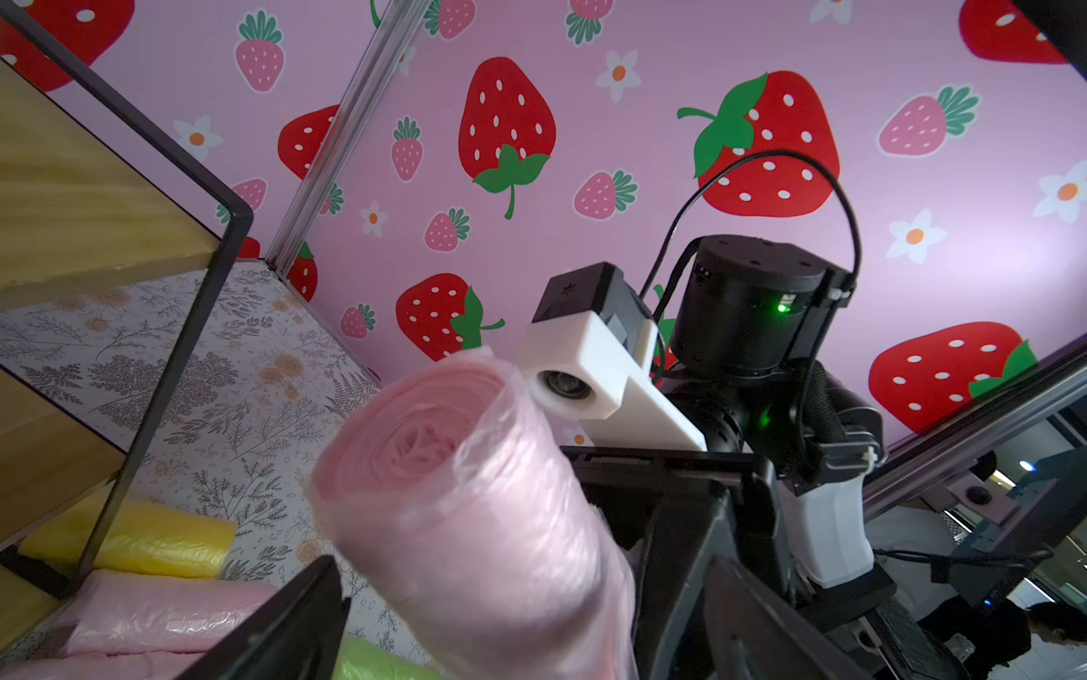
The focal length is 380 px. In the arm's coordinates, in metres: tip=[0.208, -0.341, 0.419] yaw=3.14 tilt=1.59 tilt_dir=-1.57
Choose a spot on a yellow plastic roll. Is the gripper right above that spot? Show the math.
Yellow plastic roll: at (164, 542)
Spot straight below the gripper: (530, 568)
Gap right in the image: about -0.135 m
Gap up in the image: about 0.179 m
Image right, in the arm's axes = (cos(yaw), sin(yaw)) = (cos(3.14), sin(3.14)) = (-1.000, 0.002)
Image up, in the arm's axes = (-sin(yaw), cos(yaw)) = (-0.002, -1.000)
Move = gap right * image right + gap up * image up = -0.135 * (-1.000, 0.002) + 0.179 * (-0.002, -1.000) = (0.135, -0.179) m
Goal = tip + move = (0.208, -0.341) + (0.135, -0.179) = (0.343, -0.520) m
Distance to move = sqrt(0.135^2 + (-0.179)^2) = 0.224 m
Lined up (within 0.02 m)? 0.224 >= 0.02, so no
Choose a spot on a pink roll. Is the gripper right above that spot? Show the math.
Pink roll: at (130, 612)
Spot straight below the gripper: (530, 568)
Gap right in the image: about -0.123 m
Gap up in the image: about 0.139 m, ignoring height (the point only appears below the landing spot because of the viewpoint)
Image right, in the arm's axes = (cos(yaw), sin(yaw)) = (cos(3.14), sin(3.14)) = (-1.000, 0.002)
Image up, in the arm's axes = (-sin(yaw), cos(yaw)) = (-0.002, -1.000)
Move = gap right * image right + gap up * image up = -0.123 * (-1.000, 0.002) + 0.139 * (-0.002, -1.000) = (0.123, -0.139) m
Goal = tip + move = (0.208, -0.341) + (0.123, -0.139) = (0.331, -0.480) m
Distance to move = sqrt(0.123^2 + (-0.139)^2) = 0.186 m
Lined up (within 0.02 m)? 0.186 >= 0.02, so no
